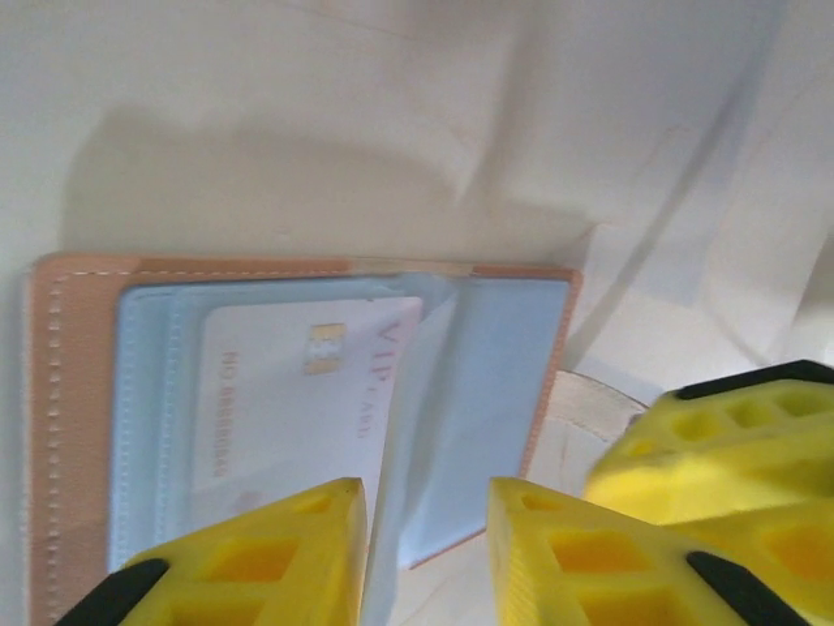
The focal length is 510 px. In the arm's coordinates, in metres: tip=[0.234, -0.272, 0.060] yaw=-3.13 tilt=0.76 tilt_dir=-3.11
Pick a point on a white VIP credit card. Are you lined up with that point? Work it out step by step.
White VIP credit card: pixel (296, 377)
Going straight down, the gripper lands at: (306, 410)
Offset right in the picture: about -0.001 m
Offset up in the picture: about 0.010 m
Picture right, in the arm's axes = (cos(yaw), sin(yaw)) = (cos(-3.13), sin(-3.13)) = (-1.000, -0.012)
Picture up, in the arm's axes = (-sin(yaw), cos(yaw)) = (0.012, -1.000)
Move = offset right * picture right + offset up * picture up = -0.001 * (-1.000, -0.012) + 0.010 * (0.012, -1.000) = (0.001, -0.010) m
Goal = tip + move = (0.234, -0.272) + (0.001, -0.010) = (0.235, -0.282) m
Length of the move = sqrt(0.001^2 + (-0.010)^2) = 0.010 m
Lined up (within 0.02 m)? 0.010 < 0.02, so yes
